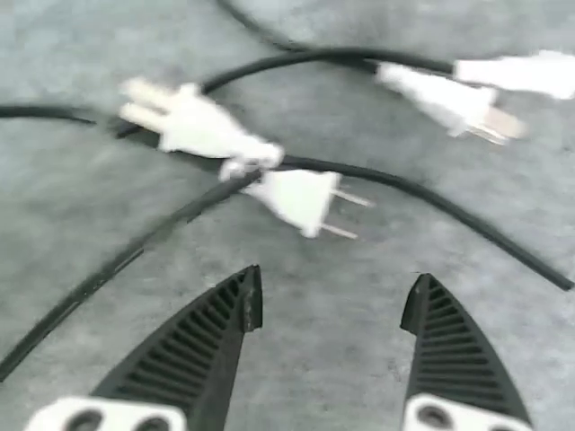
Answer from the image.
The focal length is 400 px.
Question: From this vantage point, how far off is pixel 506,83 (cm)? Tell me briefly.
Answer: In camera coordinates, pixel 506,83 has a depth of 15.6 centimeters.

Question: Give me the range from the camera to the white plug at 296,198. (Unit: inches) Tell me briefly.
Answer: The z-distance from the camera to the white plug at 296,198 is 5.5 inches.

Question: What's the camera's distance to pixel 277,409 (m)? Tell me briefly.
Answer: The range from the camera to pixel 277,409 is 0.156 meters.

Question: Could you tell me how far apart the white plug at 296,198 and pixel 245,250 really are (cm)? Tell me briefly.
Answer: From the white plug at 296,198 to pixel 245,250 it is 3.1 centimeters.

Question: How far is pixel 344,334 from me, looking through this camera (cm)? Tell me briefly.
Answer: Pixel 344,334 is at a depth of 15.8 centimeters.

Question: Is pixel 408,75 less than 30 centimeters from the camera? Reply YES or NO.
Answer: YES

